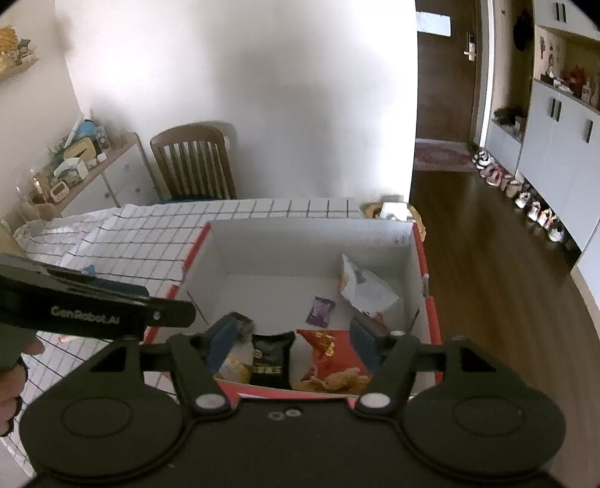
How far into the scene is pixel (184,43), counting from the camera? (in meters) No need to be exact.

0.82 m

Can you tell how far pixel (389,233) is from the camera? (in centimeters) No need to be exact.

33 cm

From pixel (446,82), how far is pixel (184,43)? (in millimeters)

2318 mm

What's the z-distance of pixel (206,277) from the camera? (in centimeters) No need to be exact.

36 cm

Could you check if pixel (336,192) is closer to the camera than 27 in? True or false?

False

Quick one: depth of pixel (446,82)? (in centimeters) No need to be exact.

195 cm

